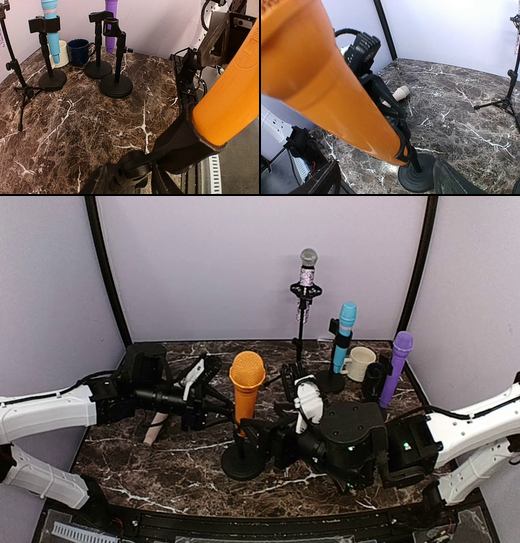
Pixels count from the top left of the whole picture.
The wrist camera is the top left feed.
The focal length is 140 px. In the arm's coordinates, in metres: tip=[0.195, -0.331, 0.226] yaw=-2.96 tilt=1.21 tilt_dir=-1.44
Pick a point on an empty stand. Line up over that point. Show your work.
Empty stand: at (116, 80)
Going straight down, the gripper lands at: (129, 171)
Error right in the picture ≈ -0.014 m
Error up in the picture ≈ 0.332 m
Picture right, in the arm's axes = (cos(yaw), sin(yaw)) = (cos(-2.96), sin(-2.96)) = (-0.984, -0.181)
Picture up, in the arm's axes = (-sin(yaw), cos(yaw)) = (0.181, -0.984)
Move = error right × picture right + error up × picture up = -0.014 × (-0.984, -0.181) + 0.332 × (0.181, -0.984) = (0.074, -0.324) m
New position = tip + move = (0.195, -0.331) + (0.074, -0.324) = (0.269, -0.655) m
Length of the move = √(0.074² + (-0.324)²) = 0.332 m
Lined up to begin with (within 0.02 m)? 0.332 ≥ 0.02, so no
